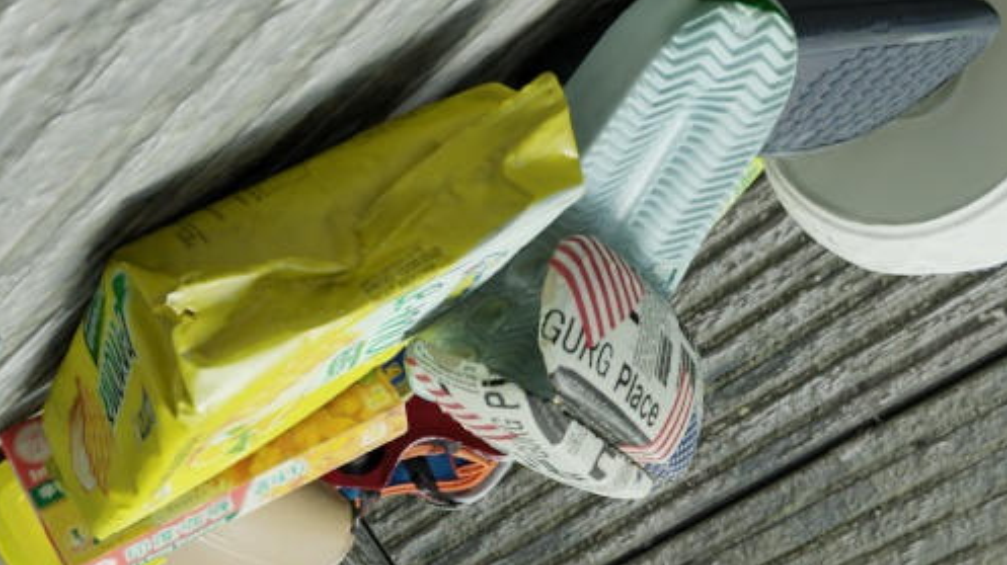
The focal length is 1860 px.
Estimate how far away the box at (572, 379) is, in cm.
73.2
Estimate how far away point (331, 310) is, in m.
0.624
